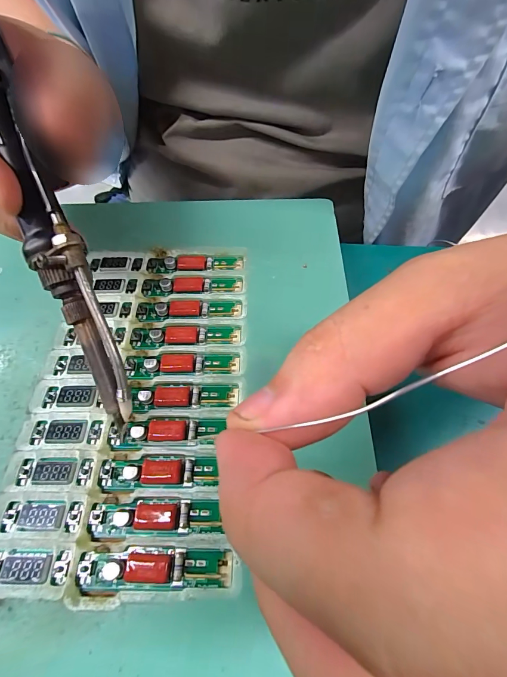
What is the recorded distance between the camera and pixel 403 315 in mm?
76

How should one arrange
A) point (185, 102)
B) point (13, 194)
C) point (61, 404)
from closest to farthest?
point (13, 194)
point (61, 404)
point (185, 102)

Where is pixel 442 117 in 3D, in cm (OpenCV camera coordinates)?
(8.9, -10.4, 15.9)

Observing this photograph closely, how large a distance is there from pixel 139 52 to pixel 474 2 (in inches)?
7.19

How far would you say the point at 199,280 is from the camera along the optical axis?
0.19 m

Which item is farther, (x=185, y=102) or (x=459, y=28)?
(x=185, y=102)

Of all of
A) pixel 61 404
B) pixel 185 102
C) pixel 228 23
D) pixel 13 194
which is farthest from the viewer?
pixel 185 102

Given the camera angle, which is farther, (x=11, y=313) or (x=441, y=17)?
(x=11, y=313)

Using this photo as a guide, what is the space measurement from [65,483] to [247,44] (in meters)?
0.24

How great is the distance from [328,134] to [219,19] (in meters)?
0.09

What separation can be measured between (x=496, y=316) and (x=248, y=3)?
197 millimetres

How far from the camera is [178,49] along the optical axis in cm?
20.0

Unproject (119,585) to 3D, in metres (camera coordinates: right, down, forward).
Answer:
(-0.049, 0.091, 0.124)

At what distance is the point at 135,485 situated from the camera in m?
0.14

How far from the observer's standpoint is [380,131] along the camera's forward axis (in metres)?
0.19

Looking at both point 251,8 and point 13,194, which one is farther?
point 251,8

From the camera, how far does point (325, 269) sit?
19.5cm

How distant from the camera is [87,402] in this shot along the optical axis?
15.8 cm

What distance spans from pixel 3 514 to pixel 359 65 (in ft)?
0.90

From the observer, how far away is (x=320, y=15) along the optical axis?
6.61 inches

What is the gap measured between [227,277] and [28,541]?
150 millimetres

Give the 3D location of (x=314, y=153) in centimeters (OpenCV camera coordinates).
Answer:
(4.3, -13.0, 23.7)

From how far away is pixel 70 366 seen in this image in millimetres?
168
